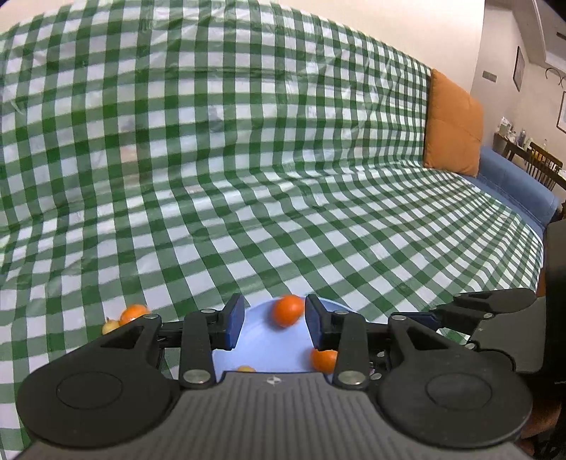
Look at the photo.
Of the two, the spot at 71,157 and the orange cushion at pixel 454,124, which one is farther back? The orange cushion at pixel 454,124.
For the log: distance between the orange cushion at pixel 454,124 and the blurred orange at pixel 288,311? 1119 mm.
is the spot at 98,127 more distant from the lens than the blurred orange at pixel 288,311 Yes.
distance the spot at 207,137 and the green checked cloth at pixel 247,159 111 mm.
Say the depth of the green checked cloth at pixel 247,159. 578 mm.
